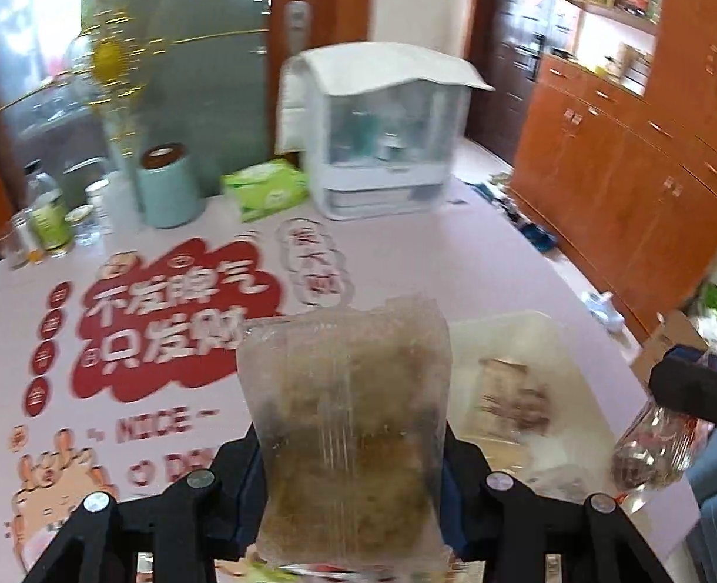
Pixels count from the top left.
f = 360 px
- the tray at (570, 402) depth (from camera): 0.336 meters.
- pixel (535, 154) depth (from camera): 1.881 meters.
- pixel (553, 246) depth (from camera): 1.887 meters.
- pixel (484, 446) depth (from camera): 0.296 meters.
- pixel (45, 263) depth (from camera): 0.507 meters.
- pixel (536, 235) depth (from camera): 1.907 meters.
